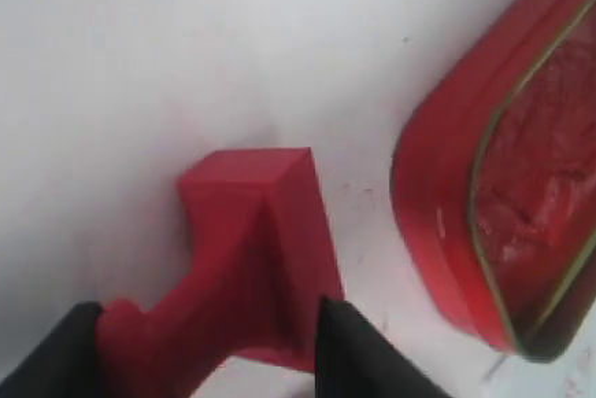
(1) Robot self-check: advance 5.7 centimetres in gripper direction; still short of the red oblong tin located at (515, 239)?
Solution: yes
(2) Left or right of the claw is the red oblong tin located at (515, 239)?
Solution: right
